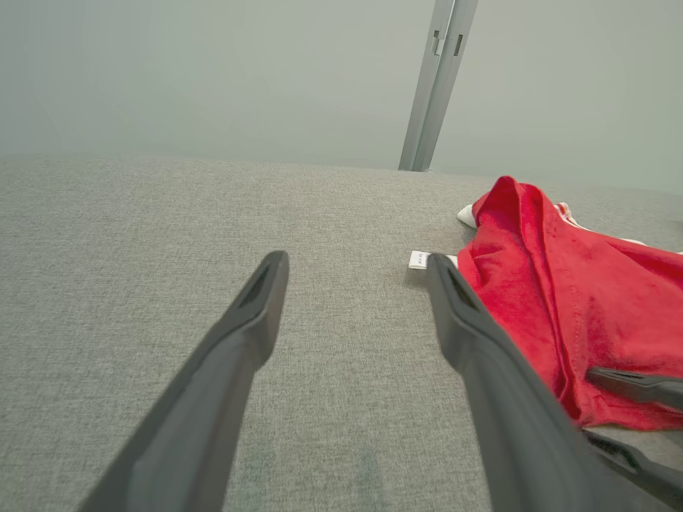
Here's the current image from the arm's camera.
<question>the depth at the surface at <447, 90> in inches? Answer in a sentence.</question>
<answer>Relative to the camera, the surface at <447, 90> sits at a depth of 25.8 inches.</answer>
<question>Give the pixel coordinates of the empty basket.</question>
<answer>I don't see any empty basket in this image.</answer>
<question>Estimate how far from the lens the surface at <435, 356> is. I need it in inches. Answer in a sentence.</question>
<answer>Judging by eye, the surface at <435, 356> is 7.9 inches from the camera.</answer>
